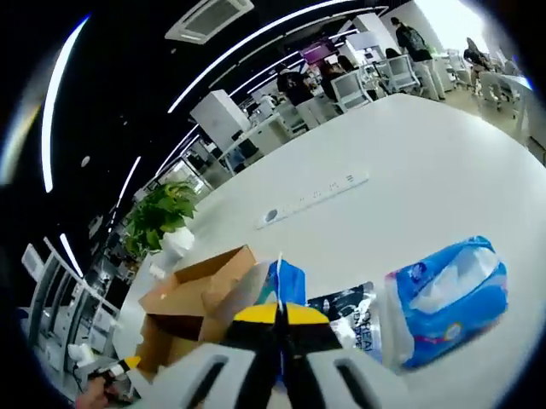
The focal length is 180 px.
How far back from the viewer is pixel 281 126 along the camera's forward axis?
3065 millimetres

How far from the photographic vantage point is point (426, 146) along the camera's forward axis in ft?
0.91

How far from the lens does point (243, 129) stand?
15.937ft

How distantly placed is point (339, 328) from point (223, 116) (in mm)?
5748

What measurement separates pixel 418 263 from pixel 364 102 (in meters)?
2.58

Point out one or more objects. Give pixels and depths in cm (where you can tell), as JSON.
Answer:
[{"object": "white table", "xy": [409, 197], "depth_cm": 23.8}, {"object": "open cardboard shoe box", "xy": [193, 295]}, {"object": "dark pouch", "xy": [353, 313], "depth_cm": 17.9}, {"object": "small blue packet", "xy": [286, 285], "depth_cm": 12.8}, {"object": "blue-and-white soft pack", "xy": [444, 298]}]

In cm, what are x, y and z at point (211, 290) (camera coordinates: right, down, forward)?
(-9.3, 9.6, 21.6)

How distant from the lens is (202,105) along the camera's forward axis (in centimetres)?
430.3

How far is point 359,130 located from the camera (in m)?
0.52

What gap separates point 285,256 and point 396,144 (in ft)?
1.22

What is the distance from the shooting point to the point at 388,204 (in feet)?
0.85

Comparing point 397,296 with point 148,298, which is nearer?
point 397,296

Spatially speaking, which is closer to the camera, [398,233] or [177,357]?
[398,233]

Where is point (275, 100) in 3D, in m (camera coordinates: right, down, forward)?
(-0.191, -4.079, 5.166)

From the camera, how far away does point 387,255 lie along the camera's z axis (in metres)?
0.21

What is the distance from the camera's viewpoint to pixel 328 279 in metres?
0.24

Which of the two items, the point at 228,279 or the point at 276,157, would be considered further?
the point at 276,157

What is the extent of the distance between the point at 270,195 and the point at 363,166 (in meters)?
0.29
